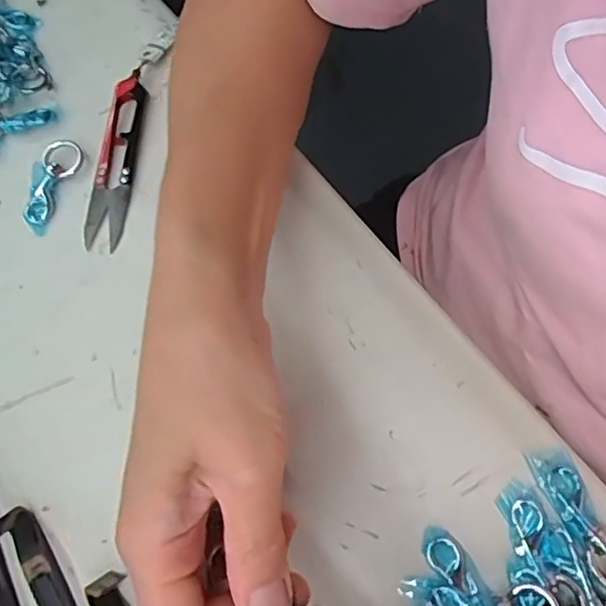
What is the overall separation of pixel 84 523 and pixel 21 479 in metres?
0.038

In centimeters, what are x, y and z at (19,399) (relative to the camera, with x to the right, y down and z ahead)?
(-13.9, 4.6, 31.1)

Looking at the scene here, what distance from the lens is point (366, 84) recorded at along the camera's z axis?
51.7cm

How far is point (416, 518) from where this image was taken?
10.35 inches

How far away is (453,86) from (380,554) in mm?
434

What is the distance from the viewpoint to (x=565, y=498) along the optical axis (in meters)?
0.250

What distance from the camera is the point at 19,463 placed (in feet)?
0.985

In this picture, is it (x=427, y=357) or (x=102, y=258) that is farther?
(x=102, y=258)

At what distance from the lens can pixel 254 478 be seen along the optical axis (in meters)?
0.200

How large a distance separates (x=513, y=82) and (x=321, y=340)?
0.492ft

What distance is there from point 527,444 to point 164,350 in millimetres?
165

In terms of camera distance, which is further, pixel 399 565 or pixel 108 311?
pixel 108 311

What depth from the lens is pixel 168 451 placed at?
20.3cm

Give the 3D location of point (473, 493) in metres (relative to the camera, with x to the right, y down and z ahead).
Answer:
(0.076, 0.084, 0.262)

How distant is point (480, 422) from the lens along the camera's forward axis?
0.270 m

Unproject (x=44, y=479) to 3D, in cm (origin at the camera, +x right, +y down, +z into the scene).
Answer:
(-12.0, 8.1, 29.6)

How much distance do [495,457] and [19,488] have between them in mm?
221

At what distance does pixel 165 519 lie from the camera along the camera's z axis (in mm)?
204

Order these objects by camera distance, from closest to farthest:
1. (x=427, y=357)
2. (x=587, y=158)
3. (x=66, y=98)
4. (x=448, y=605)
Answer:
(x=587, y=158), (x=448, y=605), (x=427, y=357), (x=66, y=98)

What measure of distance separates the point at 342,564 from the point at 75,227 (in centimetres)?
22.2

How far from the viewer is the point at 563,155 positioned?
22.7 centimetres

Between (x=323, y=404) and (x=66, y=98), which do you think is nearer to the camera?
(x=323, y=404)

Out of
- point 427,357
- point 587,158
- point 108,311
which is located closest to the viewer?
point 587,158
